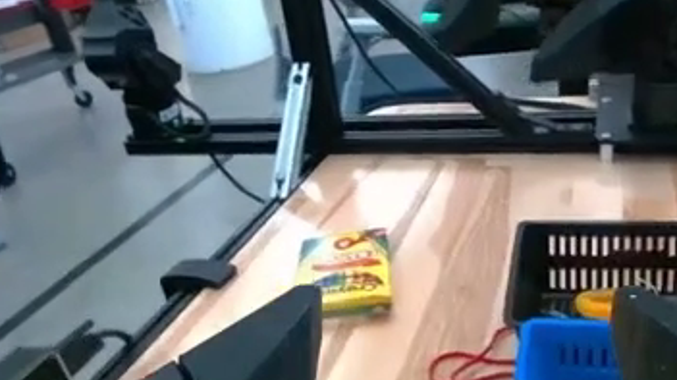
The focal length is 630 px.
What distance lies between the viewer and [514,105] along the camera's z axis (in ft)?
2.10

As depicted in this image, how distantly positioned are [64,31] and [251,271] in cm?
392.8

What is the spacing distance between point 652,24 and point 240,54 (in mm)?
4051

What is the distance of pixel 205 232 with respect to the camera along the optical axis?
248.7cm

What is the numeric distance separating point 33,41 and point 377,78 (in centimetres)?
380.0

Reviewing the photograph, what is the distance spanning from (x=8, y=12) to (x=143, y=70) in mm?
3573

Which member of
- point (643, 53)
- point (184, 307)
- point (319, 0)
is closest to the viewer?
point (643, 53)

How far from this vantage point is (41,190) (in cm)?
318.7

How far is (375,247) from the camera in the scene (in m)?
0.50

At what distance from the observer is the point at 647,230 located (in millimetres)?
389

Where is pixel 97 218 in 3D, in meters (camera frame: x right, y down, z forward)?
(-1.008, 0.124, 2.772)

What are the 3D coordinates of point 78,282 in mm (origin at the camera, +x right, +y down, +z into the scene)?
(-903, 326, 2298)

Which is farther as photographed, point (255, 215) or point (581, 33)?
point (255, 215)

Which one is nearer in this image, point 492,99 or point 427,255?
point 427,255

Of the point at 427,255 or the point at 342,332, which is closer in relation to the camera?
the point at 342,332

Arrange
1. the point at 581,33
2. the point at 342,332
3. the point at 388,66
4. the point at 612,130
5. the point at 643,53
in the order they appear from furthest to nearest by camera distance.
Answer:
1. the point at 388,66
2. the point at 612,130
3. the point at 342,332
4. the point at 643,53
5. the point at 581,33

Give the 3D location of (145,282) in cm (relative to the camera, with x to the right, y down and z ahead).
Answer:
(-64.8, 31.7, 221.1)

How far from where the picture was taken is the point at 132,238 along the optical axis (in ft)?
8.35

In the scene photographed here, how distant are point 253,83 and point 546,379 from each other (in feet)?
12.50

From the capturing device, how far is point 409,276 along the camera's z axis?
476 millimetres

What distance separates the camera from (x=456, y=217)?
54.9 cm

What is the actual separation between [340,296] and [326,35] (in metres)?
0.33

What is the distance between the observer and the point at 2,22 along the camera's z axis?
3.82 metres
